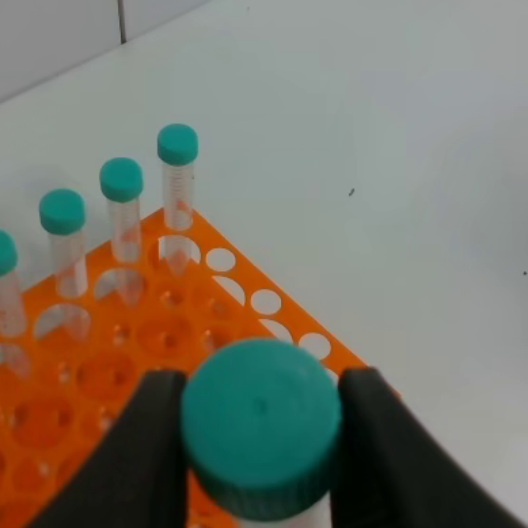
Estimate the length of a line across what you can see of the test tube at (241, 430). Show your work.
Actual size ≈ 1.9 cm
Endpoints: (181, 430), (341, 430)
Apparent size = 341 − 181 = 160 px
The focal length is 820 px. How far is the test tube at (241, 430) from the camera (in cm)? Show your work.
Distance from the camera = focal length × actual size ÷ apparent size = 820 × 1.9 ÷ 160 = 9.7 cm
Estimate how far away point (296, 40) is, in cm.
62.0
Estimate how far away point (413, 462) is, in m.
0.088
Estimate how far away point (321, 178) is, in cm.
52.4
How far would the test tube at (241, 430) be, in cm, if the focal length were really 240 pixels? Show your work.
Distance from the camera = focal length × actual size ÷ apparent size = 240 × 1.9 ÷ 160 = 2.9 cm
